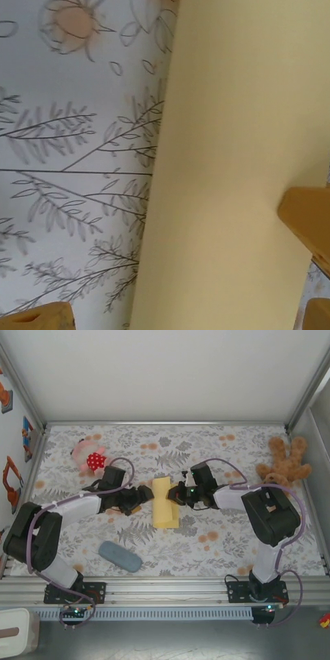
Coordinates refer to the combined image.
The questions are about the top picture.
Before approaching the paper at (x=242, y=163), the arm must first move 2.3 centimetres to the right and 2.7 centimetres up.
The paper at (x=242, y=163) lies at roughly 13.3 centimetres from the camera.
